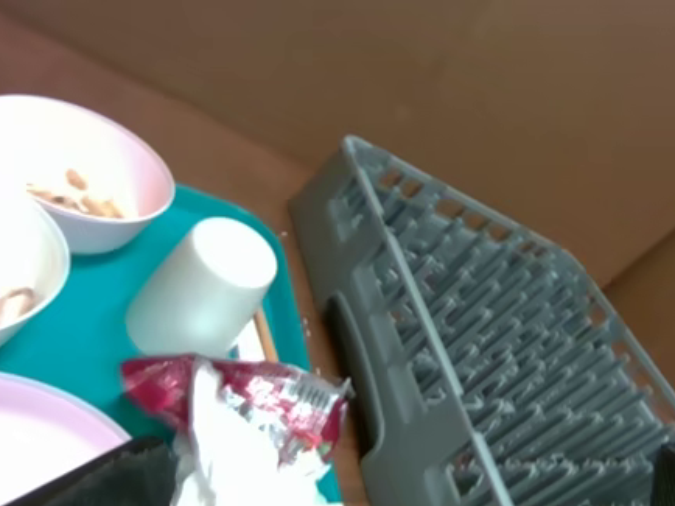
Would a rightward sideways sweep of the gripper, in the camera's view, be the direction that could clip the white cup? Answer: no
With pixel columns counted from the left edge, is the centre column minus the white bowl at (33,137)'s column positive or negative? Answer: positive
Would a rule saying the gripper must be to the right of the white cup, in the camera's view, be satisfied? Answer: yes
